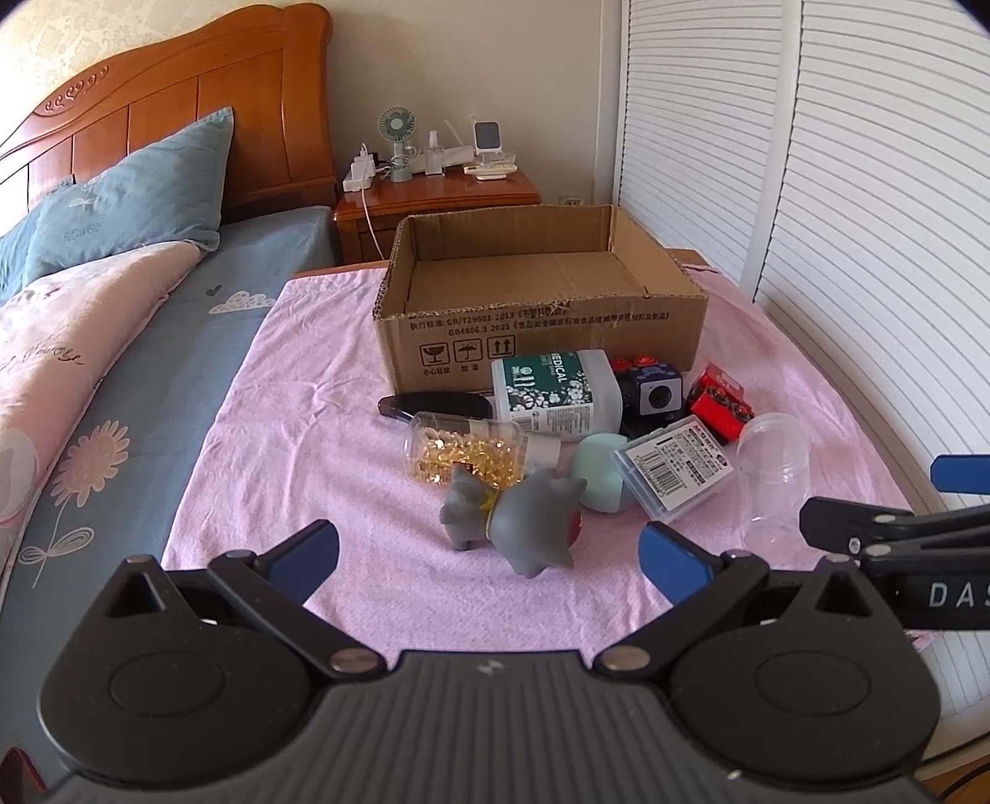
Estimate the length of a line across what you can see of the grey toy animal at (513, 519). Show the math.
Physical size ~ 7.2 cm
Opposite edges: (442, 507), (576, 530)
Apparent size = sqrt((576 - 442)**2 + (530 - 507)**2) = 136 px
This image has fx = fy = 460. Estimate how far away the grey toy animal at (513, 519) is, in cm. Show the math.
Distance = focal length * physical size / apparent size = 460 * 7.2 / 136 = 24.4 cm
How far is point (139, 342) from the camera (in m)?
0.612
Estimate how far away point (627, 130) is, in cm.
113.2
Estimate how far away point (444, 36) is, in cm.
97.1
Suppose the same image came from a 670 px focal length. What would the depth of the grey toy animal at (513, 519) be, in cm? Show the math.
Distance = focal length * physical size / apparent size = 670 * 7.2 / 136 = 35.5 cm
